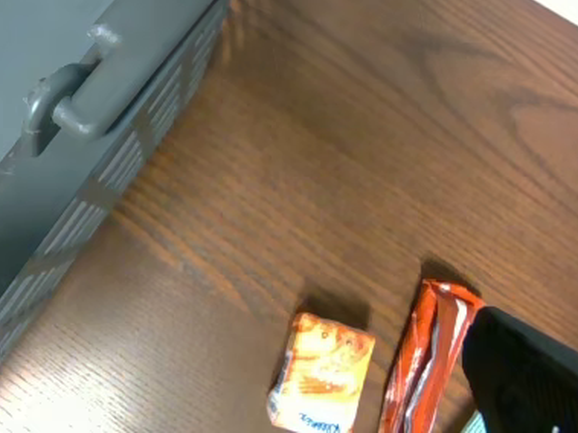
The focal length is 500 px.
What is the depth gap between the gripper fingertips and the orange packet at x=316, y=394, along the approach direction only?
1: 3.2 centimeters 2: 9.0 centimeters 3: 15.1 centimeters 4: 5.3 centimeters
=> 3
Current distance from fingertips to the red packet at x=447, y=305?
1: 30.4 centimeters 2: 56.3 centimeters 3: 8.9 centimeters 4: 16.4 centimeters
=> 1
am i left of the orange packet at x=316, y=394
1: No 2: Yes
=> 2
